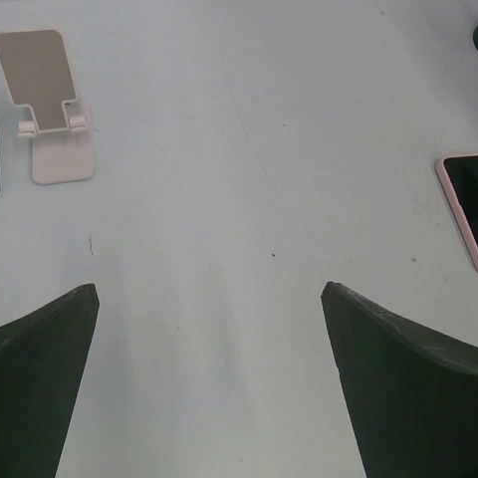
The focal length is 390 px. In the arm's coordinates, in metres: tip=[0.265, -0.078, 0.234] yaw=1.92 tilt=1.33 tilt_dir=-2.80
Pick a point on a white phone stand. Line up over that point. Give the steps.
White phone stand: pixel (33, 57)
Going straight down, the gripper lands at: (199, 371)
Gap right in the image: about -0.160 m
Gap up in the image: about 0.264 m
Image right, in the arm's axes = (cos(yaw), sin(yaw)) = (cos(1.92), sin(1.92)) = (-0.342, 0.940)
Image up, in the arm's axes = (-sin(yaw), cos(yaw)) = (-0.940, -0.342)
Move = gap right * image right + gap up * image up = -0.160 * (-0.342, 0.940) + 0.264 * (-0.940, -0.342) = (-0.193, -0.241) m
Target = tip + move = (0.265, -0.078) + (-0.193, -0.241) = (0.072, -0.319) m
Distance to move = sqrt((-0.193)^2 + (-0.241)^2) = 0.309 m
Lined up already (within 0.02 m)? 0.309 >= 0.02, so no
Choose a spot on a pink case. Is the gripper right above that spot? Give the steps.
Pink case: pixel (453, 201)
Going straight down, the gripper lands at: (199, 371)
Gap right in the image: about 0.287 m
Gap up in the image: about 0.182 m
Image right, in the arm's axes = (cos(yaw), sin(yaw)) = (cos(1.92), sin(1.92)) = (-0.342, 0.940)
Image up, in the arm's axes = (-sin(yaw), cos(yaw)) = (-0.940, -0.342)
Move = gap right * image right + gap up * image up = 0.287 * (-0.342, 0.940) + 0.182 * (-0.940, -0.342) = (-0.269, 0.208) m
Target = tip + move = (0.265, -0.078) + (-0.269, 0.208) = (-0.004, 0.130) m
Distance to move = sqrt((-0.269)^2 + 0.208^2) = 0.340 m
Lined up (within 0.02 m)? 0.340 >= 0.02, so no
